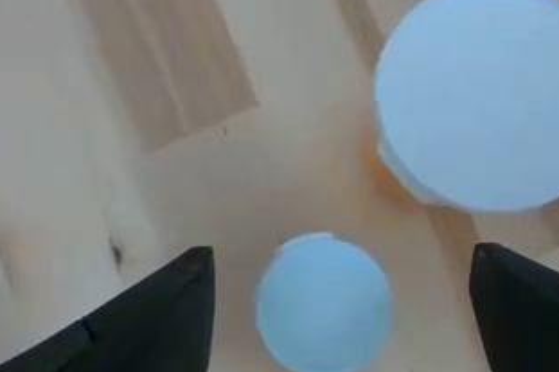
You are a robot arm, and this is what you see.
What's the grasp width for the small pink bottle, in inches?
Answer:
About 1.0 inches
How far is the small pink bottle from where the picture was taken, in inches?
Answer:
About 4.3 inches
